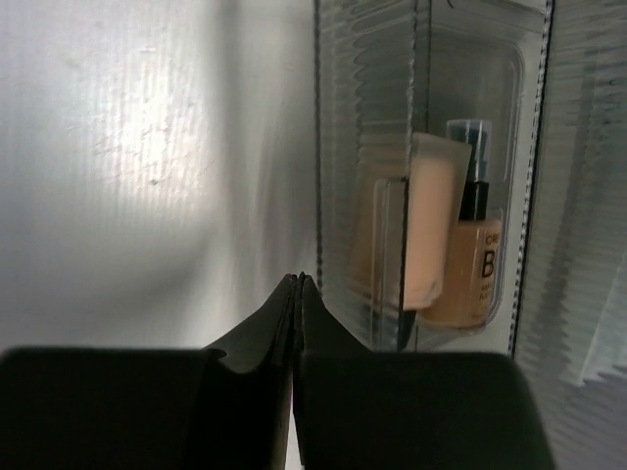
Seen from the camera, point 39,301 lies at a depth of 15.9 centimeters.
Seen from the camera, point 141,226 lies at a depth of 17.6 centimeters.
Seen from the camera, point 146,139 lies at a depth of 16.9 centimeters.
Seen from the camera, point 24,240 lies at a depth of 15.2 centimeters.
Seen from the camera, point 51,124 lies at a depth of 14.9 centimeters.
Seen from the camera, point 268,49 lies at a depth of 19.2 centimeters.
